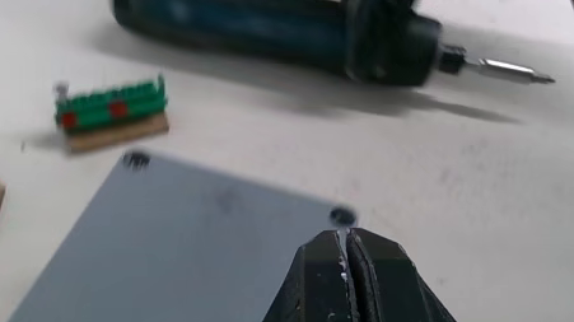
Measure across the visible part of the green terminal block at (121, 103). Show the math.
Actual size ≈ 4.8 cm
Edges: (55, 116), (165, 95)
Size in pixels = √((165 − 55)² + (116 − 95)²) = 112 px
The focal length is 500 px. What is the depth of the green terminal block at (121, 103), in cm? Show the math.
Distance = focal length × actual size ÷ size in pixels = 500 × 4.8 ÷ 112 = 21.4 cm
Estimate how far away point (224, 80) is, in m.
0.27
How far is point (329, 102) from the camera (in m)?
0.27
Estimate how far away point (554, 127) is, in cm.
28.4
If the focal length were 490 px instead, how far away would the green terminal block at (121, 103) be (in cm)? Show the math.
Distance = focal length × actual size ÷ size in pixels = 490 × 4.8 ÷ 112 = 21.0 cm
